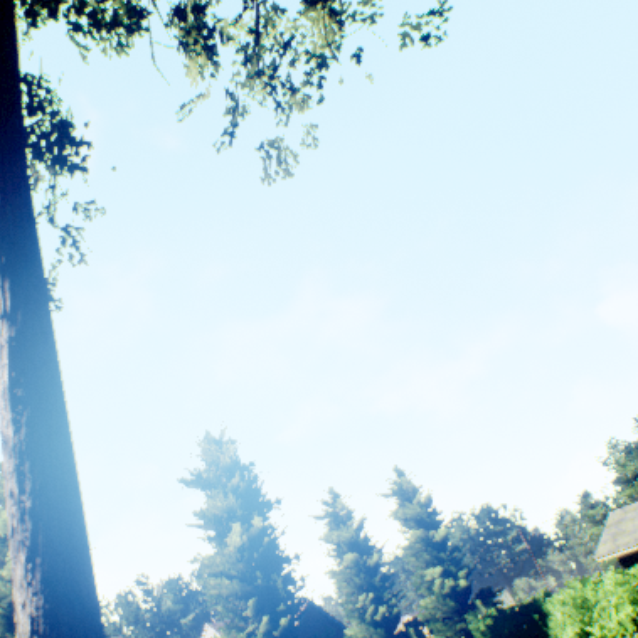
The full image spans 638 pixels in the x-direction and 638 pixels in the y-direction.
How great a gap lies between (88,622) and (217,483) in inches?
839

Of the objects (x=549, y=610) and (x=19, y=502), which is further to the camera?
(x=549, y=610)

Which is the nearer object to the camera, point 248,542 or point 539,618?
point 248,542

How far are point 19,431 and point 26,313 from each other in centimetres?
117

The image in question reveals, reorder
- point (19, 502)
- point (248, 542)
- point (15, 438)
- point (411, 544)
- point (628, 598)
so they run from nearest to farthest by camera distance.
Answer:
1. point (19, 502)
2. point (15, 438)
3. point (248, 542)
4. point (628, 598)
5. point (411, 544)

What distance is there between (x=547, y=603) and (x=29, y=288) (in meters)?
28.6

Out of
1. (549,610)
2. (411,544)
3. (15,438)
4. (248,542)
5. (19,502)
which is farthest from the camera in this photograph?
(411,544)

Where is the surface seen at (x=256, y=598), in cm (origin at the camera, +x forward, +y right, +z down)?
(1996, -250, 1124)

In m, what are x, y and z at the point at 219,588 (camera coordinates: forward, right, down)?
(20.91, -4.20, 11.42)

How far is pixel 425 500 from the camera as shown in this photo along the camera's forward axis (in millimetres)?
33982

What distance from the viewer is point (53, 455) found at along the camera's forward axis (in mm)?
4039

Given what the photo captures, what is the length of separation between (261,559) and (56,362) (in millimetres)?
19359

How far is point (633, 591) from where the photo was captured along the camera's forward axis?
23.9 m

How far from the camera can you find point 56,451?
408 cm

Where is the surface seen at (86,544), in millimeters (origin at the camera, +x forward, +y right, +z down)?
(3881, -1862, 1807)

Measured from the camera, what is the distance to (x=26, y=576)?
136 inches

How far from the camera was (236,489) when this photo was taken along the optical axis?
23.2m

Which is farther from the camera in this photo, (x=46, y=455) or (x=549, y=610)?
(x=549, y=610)

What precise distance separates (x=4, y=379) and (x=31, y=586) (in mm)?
1782

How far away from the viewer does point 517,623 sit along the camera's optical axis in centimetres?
2645

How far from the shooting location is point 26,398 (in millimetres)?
4200

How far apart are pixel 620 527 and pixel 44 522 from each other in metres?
32.8

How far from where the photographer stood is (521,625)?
2638cm
